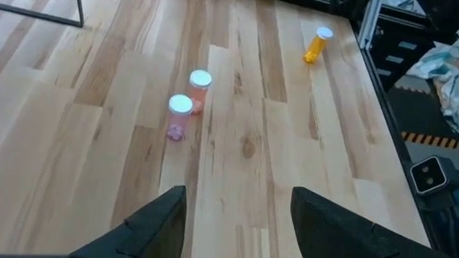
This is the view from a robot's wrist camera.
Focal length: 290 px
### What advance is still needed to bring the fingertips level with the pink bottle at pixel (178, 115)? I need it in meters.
0.22

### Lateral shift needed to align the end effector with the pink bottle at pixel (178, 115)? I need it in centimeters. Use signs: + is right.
-6

